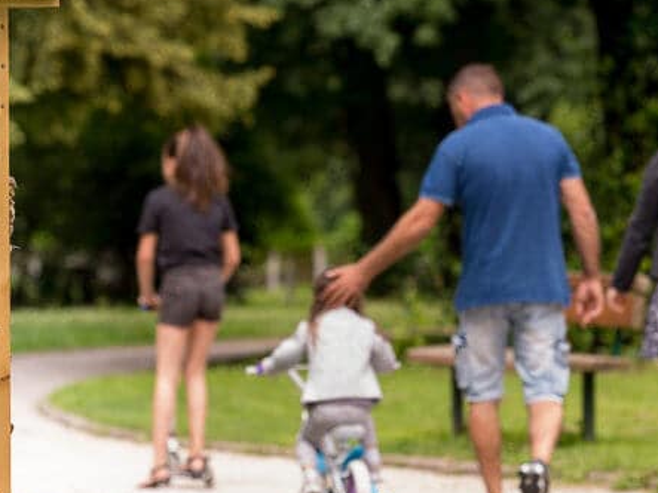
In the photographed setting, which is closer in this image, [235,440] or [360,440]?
[360,440]

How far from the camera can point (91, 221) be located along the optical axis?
67.3m

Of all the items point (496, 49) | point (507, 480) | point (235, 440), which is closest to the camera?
point (507, 480)

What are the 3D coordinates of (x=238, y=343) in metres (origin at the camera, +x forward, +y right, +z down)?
(47.37, -1.12, 1.20)

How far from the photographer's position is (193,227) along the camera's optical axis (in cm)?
2104

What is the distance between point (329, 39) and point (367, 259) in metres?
35.1

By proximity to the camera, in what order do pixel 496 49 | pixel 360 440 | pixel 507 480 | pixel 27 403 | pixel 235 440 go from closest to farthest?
pixel 360 440 < pixel 507 480 < pixel 235 440 < pixel 27 403 < pixel 496 49

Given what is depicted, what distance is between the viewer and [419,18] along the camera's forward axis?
47251mm

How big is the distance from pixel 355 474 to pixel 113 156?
50.4 meters

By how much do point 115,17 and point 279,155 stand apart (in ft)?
96.7

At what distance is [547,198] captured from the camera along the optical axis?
16.8 meters

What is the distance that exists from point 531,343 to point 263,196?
4963 cm

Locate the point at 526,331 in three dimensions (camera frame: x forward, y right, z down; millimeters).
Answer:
(16731, 863, 373)

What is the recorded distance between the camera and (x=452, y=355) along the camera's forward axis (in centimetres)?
2295

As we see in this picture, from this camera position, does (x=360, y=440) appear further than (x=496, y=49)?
No

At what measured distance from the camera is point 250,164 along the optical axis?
215 feet

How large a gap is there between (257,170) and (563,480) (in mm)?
45803

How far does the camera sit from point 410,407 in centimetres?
2931

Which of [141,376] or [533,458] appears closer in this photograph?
[533,458]

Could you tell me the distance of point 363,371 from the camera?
1637 centimetres

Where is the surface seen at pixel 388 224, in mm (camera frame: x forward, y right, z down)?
(58804, 912, -331)

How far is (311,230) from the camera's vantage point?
76.5 m

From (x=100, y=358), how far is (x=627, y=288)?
24.7m
